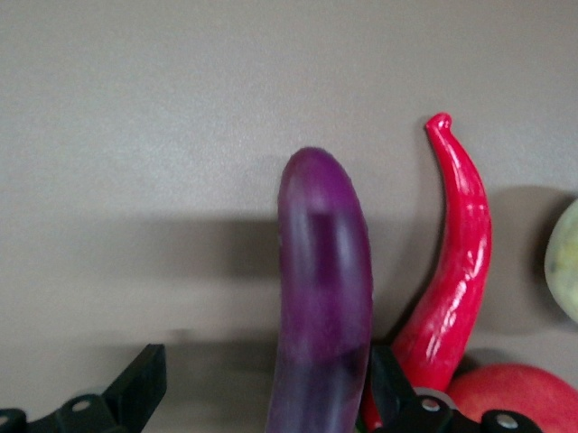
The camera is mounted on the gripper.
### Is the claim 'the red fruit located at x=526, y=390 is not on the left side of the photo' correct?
yes

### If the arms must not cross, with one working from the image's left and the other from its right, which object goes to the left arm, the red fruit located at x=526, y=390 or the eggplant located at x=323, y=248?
the eggplant

